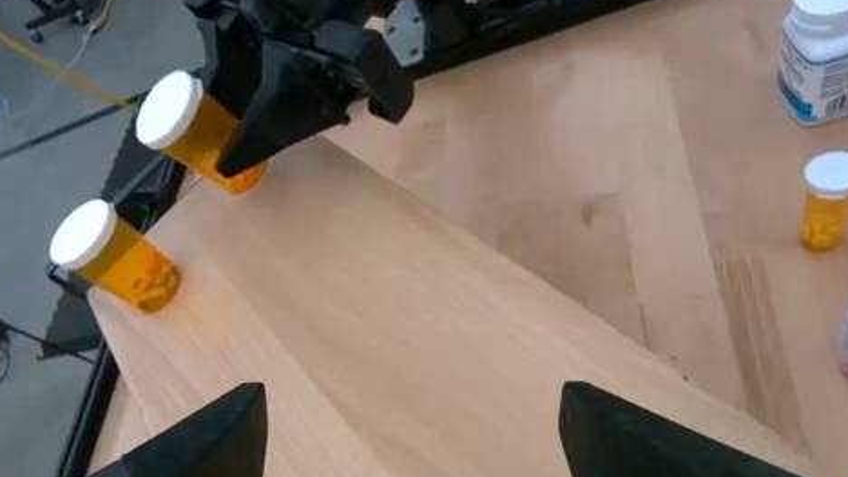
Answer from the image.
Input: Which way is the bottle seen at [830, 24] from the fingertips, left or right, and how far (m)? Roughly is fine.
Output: Something like 0.26 m to the right.
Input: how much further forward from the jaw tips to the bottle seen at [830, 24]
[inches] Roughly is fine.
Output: Around 11 in forward.
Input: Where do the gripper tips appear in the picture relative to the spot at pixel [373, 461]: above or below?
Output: In the picture, the gripper tips are above the spot at pixel [373, 461].
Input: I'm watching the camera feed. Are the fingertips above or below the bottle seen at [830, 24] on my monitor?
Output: In the shot, the fingertips are below the bottle seen at [830, 24].
